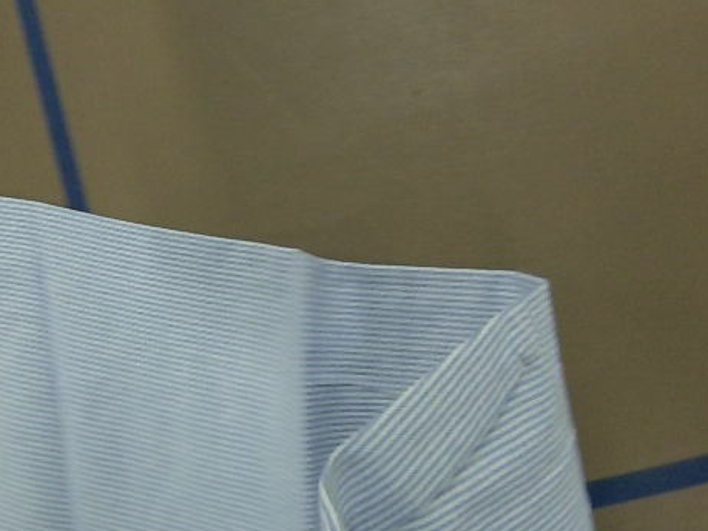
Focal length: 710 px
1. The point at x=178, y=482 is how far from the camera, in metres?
The estimated depth of the point at x=178, y=482 from the camera is 0.285 m.
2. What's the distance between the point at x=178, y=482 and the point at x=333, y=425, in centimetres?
From the point at x=178, y=482 to the point at x=333, y=425 it is 7.0 cm.
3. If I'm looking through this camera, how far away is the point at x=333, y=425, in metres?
Looking through the camera, the point at x=333, y=425 is about 0.274 m away.
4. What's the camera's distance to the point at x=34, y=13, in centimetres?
The z-distance from the camera to the point at x=34, y=13 is 32.3 cm.
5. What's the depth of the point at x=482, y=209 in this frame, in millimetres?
Seen from the camera, the point at x=482, y=209 lies at a depth of 279 mm.
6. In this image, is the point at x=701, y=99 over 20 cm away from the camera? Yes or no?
yes
